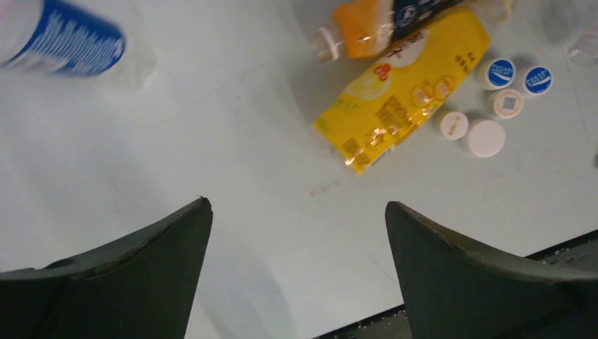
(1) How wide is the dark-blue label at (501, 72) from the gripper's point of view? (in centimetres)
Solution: 2.5 cm
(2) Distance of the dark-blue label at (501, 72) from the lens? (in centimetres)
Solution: 29.1 cm
